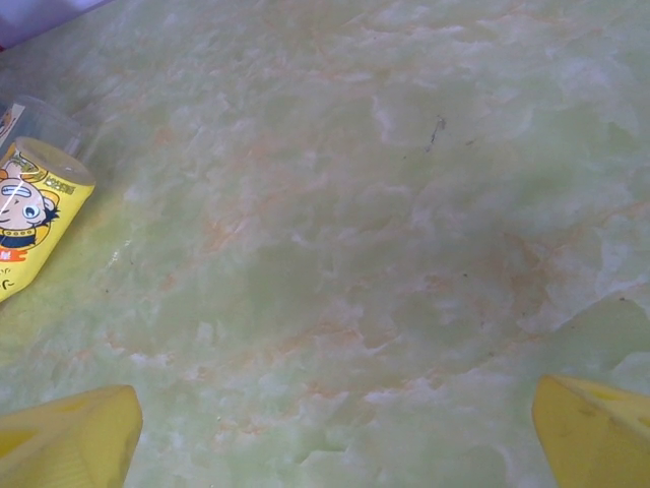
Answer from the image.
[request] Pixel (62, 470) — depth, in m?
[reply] 0.069 m from the camera.
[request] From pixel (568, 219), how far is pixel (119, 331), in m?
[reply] 0.305 m
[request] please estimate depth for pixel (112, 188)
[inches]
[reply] 14.4 in, roughly.
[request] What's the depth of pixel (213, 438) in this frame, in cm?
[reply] 23.3 cm from the camera.
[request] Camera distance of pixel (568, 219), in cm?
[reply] Around 19.8 cm.
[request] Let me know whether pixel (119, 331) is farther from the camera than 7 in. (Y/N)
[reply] Y
